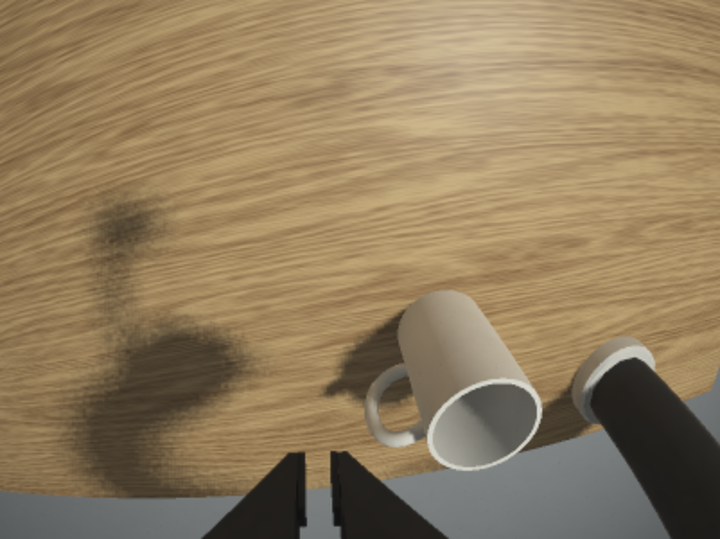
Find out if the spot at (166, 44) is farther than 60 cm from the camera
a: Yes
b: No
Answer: b
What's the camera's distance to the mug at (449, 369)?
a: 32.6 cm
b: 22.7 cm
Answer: b
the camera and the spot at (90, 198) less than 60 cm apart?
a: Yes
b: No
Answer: a
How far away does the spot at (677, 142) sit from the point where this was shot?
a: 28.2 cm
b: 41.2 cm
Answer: a
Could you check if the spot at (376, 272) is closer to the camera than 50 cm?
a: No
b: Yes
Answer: b
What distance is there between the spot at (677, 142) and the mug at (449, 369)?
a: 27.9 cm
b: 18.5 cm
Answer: a
